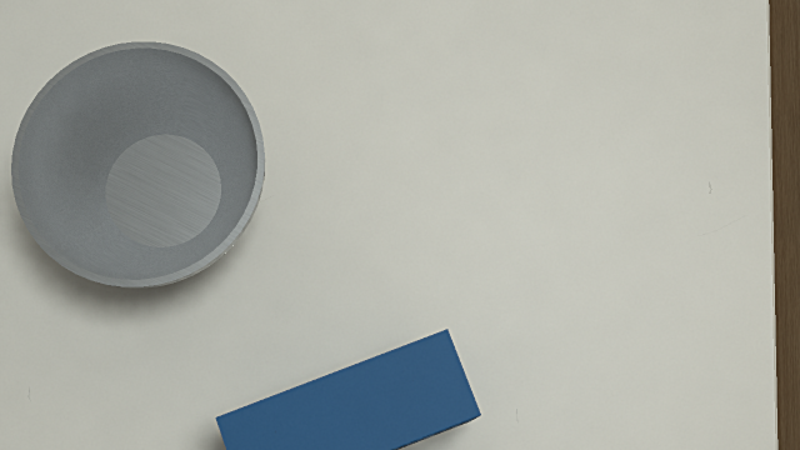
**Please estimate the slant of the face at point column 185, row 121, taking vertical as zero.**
36 degrees

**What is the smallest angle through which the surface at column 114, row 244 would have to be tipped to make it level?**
55 degrees

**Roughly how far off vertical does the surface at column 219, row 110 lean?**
26 degrees

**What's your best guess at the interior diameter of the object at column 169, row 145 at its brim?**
12.7 cm

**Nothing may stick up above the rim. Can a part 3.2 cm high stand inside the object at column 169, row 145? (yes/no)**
Yes

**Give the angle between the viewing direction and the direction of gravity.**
11 degrees

